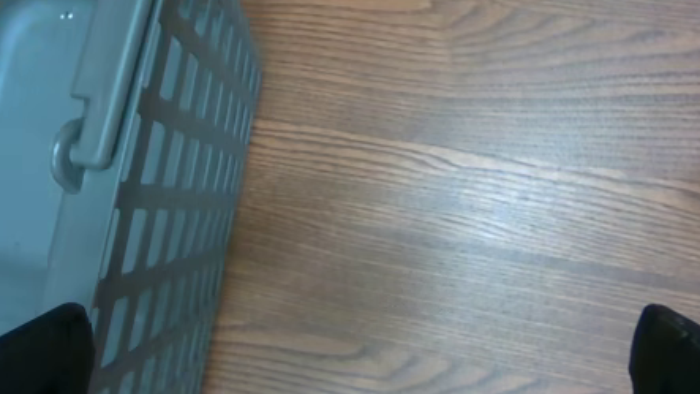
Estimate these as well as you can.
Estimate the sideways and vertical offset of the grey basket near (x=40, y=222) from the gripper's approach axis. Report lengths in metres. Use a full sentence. The sideways and vertical offset from the gripper's axis to the grey basket near (x=40, y=222) is 0.261 m to the left and 0.167 m down.
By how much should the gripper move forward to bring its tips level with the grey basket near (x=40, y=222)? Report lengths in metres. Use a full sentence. The along-axis distance from the fingertips to the grey basket near (x=40, y=222) works out to 0.284 m.
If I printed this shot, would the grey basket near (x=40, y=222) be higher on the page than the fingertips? Yes.
